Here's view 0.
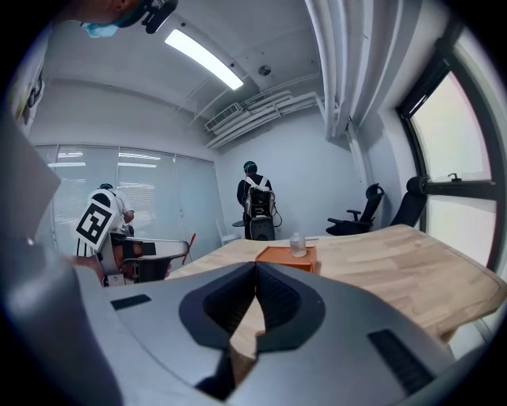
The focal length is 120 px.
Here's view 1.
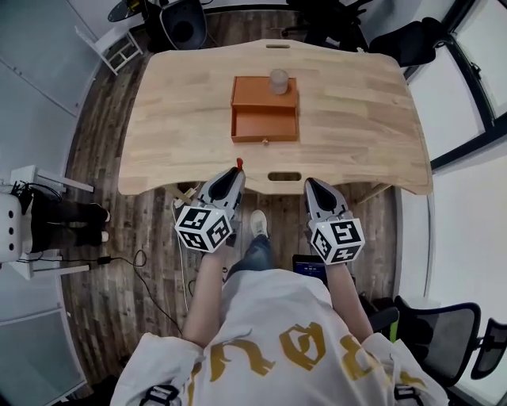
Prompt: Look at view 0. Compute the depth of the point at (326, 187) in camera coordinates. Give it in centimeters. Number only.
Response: 195

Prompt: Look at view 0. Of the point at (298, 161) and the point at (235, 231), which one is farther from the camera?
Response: point at (235, 231)

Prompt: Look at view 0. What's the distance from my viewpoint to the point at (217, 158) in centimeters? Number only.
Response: 306

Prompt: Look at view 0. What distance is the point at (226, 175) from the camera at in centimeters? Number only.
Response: 297

